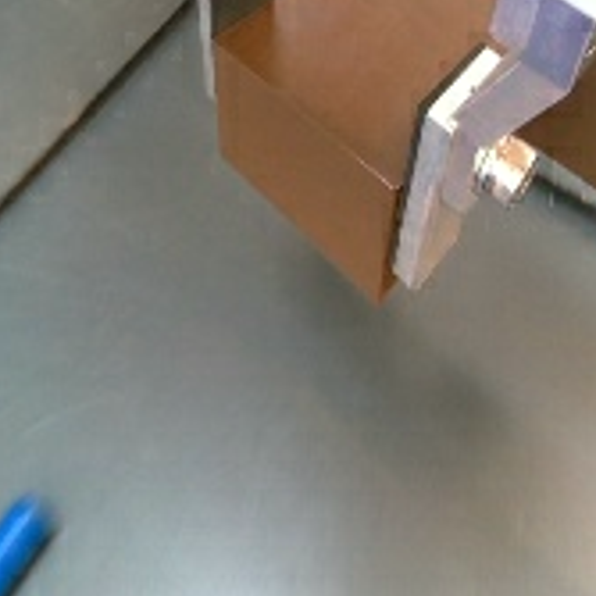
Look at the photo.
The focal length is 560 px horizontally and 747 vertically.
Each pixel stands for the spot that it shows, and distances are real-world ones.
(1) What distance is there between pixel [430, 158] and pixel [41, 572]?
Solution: 186 mm
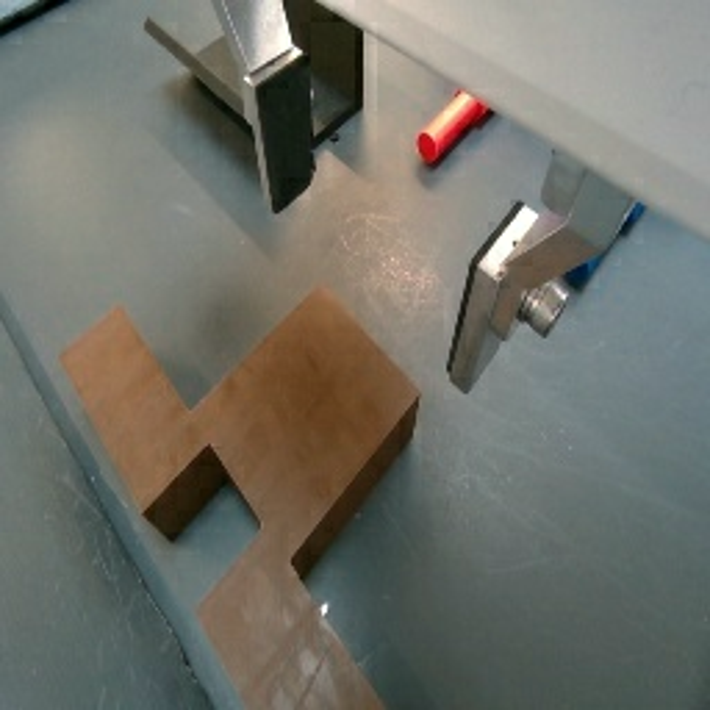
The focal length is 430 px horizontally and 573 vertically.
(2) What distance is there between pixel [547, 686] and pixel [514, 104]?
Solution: 155 mm
